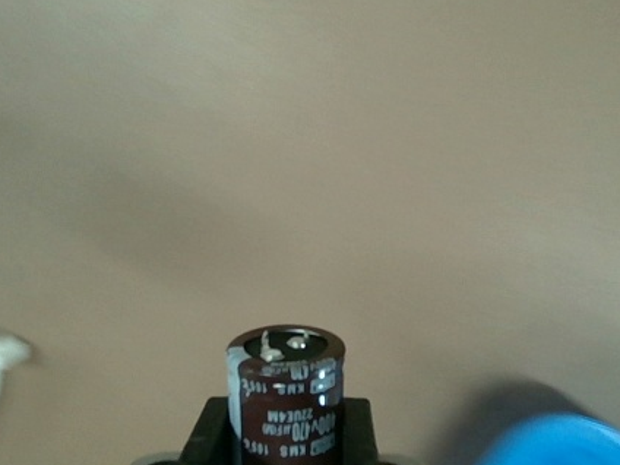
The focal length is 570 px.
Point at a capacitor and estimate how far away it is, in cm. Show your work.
Location: (287, 413)
Endpoints: (234, 431), (342, 431)
Size in the image = 342 - 234 = 108 px
Real size ~ 2.8 cm
Depth = focal length * real size / size in the image = 570 * 2.8 / 108 = 14.8 cm
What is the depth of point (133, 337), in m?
0.310
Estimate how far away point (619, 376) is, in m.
0.290
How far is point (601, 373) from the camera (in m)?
0.290
